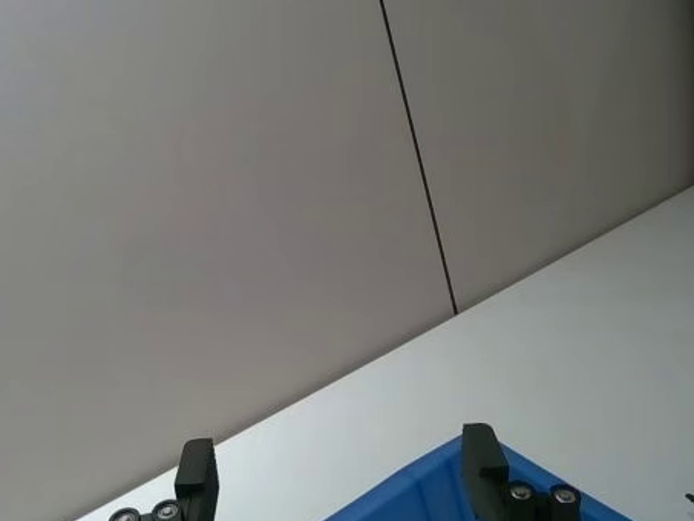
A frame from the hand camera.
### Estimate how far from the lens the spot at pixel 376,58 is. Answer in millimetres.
570 millimetres from the camera.

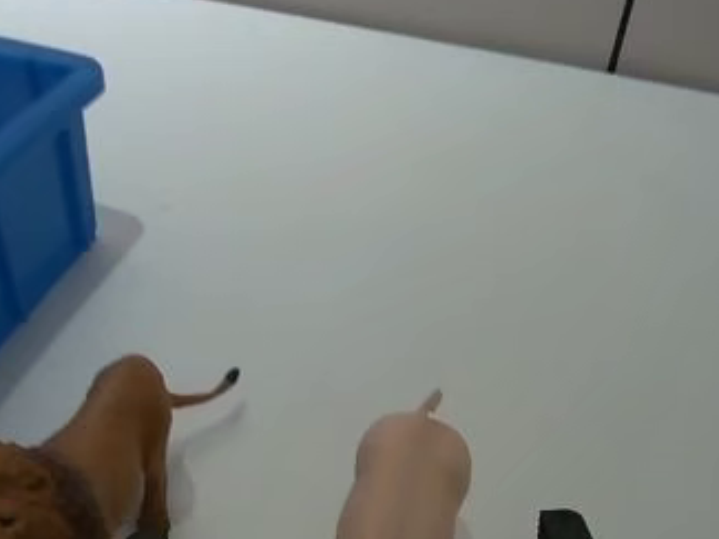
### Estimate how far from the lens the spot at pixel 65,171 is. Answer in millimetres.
311 millimetres from the camera.

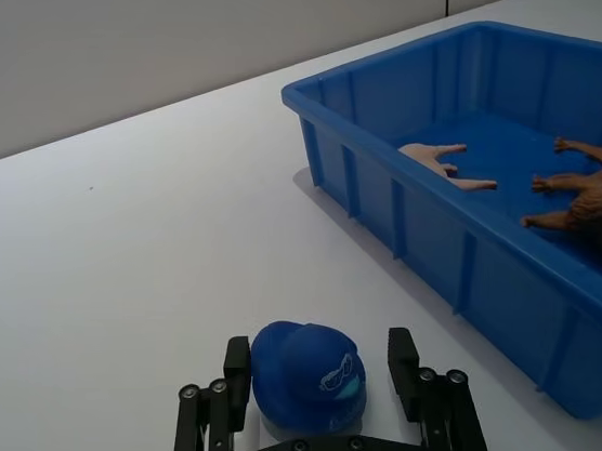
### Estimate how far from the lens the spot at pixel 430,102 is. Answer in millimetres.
324 millimetres from the camera.

